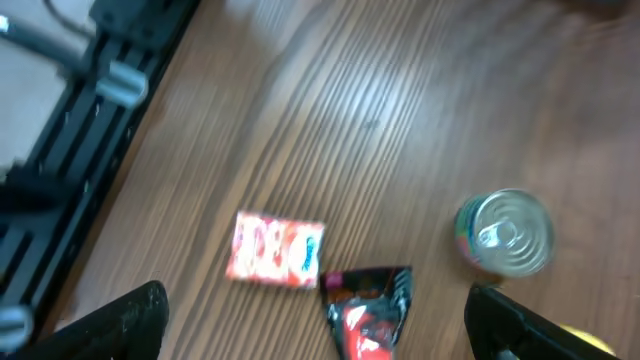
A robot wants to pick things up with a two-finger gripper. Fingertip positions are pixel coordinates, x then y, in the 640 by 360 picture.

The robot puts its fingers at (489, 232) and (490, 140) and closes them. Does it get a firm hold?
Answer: No

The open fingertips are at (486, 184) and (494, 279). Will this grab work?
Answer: Yes

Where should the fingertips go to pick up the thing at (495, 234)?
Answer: [[494, 184], [497, 280]]

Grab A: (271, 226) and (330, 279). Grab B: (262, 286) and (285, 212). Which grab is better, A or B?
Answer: B

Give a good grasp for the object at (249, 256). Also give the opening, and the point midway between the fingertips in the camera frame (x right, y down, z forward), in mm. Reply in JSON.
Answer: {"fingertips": [[269, 291], [282, 207]], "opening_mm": 72, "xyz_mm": [-35, 60, 281]}

